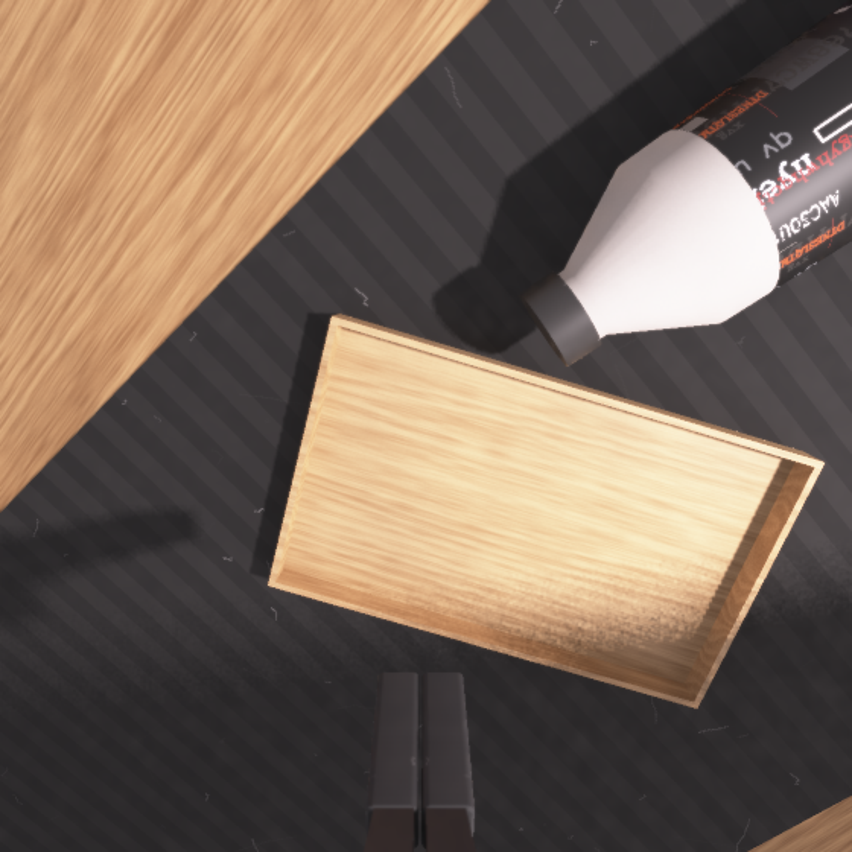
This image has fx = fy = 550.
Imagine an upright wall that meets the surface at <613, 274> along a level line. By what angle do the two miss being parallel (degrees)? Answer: 57
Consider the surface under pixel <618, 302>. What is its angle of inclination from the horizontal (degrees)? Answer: 31
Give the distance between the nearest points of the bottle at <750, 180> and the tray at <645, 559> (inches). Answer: 0.5
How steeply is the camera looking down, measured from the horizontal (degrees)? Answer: 74
